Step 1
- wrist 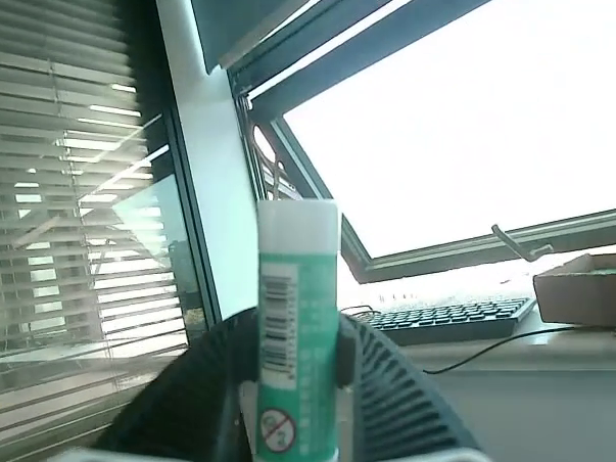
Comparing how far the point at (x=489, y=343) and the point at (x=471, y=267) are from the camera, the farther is the point at (x=471, y=267).
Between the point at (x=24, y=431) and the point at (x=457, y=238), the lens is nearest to the point at (x=24, y=431).
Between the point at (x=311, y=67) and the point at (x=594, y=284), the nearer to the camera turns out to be the point at (x=594, y=284).
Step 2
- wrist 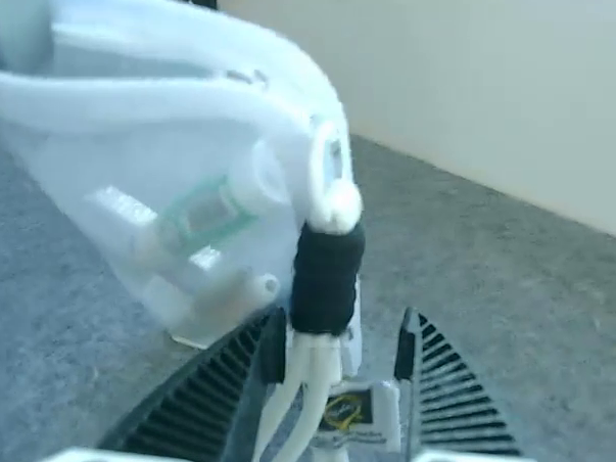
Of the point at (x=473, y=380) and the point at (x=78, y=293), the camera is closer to the point at (x=473, y=380).
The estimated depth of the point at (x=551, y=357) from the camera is 28.5cm.
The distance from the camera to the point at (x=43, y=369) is 26.3cm.
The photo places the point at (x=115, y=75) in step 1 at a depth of 70.4cm.
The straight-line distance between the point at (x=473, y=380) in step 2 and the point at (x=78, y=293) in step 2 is 29.1cm.
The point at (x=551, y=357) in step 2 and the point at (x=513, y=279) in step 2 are 7.5cm apart.
